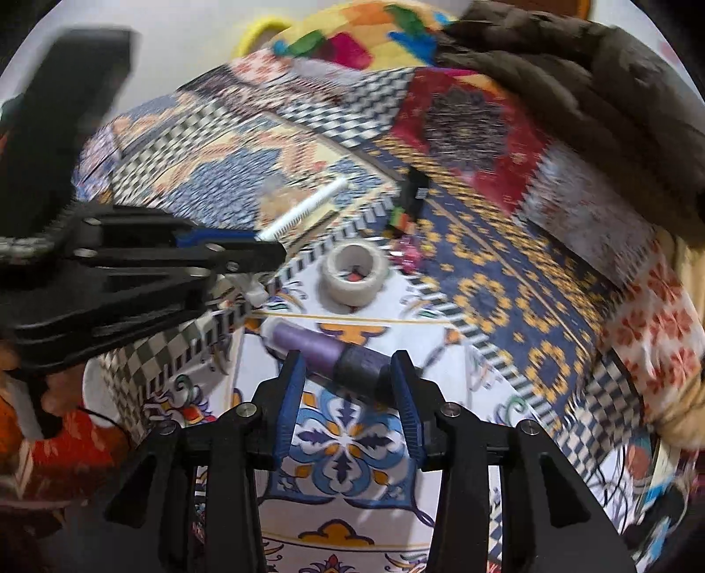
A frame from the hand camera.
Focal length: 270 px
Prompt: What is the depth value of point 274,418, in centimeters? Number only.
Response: 7.7

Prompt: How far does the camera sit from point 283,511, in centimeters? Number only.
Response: 11.7

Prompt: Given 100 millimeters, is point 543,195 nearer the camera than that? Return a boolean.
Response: False

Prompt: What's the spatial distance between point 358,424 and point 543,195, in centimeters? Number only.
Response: 27.8

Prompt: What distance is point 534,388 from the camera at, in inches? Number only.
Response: 5.5

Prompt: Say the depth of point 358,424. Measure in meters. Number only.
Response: 0.141

